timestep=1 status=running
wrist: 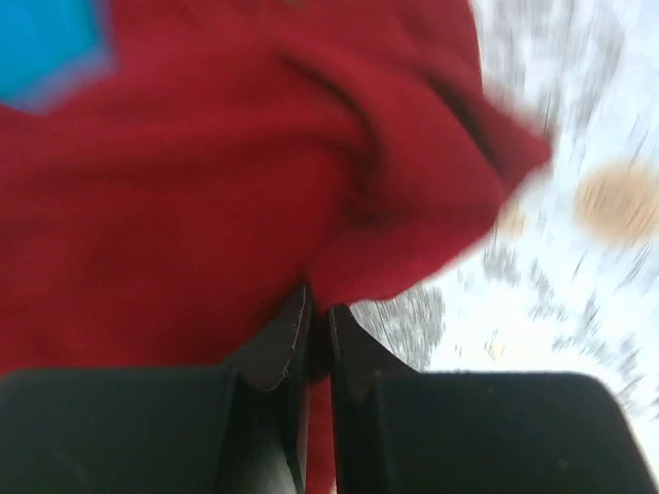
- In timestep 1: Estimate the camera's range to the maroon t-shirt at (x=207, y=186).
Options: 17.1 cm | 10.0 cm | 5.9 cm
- 17.1 cm
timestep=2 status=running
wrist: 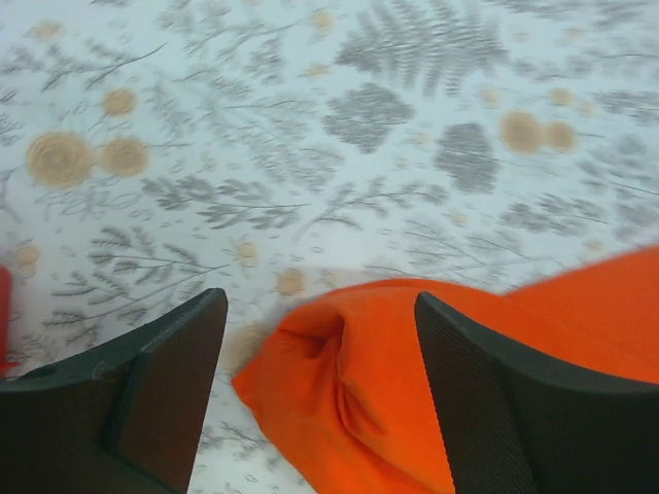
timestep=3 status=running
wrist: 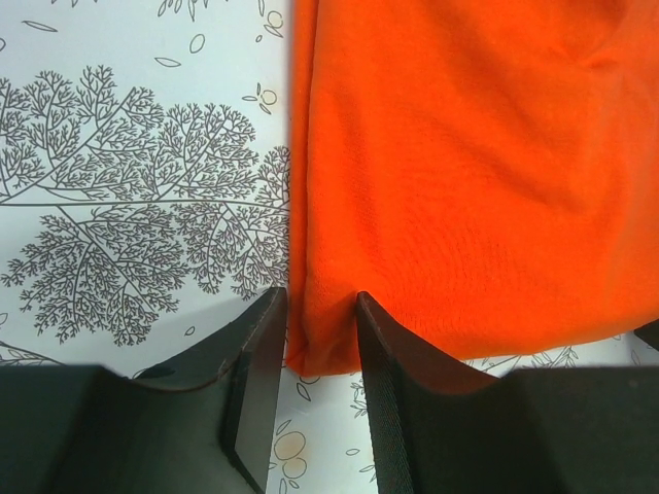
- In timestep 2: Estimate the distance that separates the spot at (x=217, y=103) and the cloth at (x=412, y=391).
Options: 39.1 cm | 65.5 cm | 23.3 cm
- 23.3 cm
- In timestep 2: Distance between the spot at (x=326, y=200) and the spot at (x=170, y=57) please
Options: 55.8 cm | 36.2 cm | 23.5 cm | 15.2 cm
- 15.2 cm
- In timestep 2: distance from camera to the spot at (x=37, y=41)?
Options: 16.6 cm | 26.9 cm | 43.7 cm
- 26.9 cm
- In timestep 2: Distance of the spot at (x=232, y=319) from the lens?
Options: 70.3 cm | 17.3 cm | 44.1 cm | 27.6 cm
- 27.6 cm
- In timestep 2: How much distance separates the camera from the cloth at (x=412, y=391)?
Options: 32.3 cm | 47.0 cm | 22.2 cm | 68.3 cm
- 22.2 cm
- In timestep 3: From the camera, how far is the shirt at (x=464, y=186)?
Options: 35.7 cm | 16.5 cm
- 16.5 cm
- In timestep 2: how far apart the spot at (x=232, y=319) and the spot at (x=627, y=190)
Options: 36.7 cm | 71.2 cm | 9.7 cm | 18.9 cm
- 36.7 cm
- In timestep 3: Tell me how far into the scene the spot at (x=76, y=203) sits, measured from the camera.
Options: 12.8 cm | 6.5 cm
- 12.8 cm
